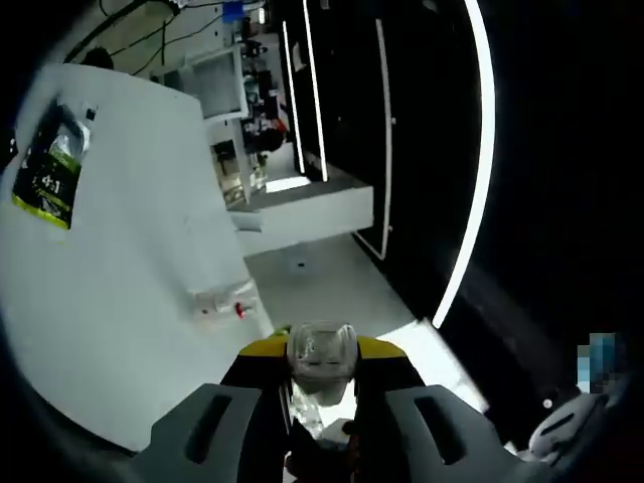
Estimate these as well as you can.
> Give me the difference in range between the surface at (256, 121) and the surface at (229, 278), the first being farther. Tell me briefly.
I'd say 2.90 meters.
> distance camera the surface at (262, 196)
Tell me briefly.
Roughly 3.16 meters from the viewpoint.
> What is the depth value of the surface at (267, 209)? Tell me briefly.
2.88 meters or so.
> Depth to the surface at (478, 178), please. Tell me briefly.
Maybe 1.32 meters.
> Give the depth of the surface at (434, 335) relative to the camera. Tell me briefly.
That's 2.53 meters.
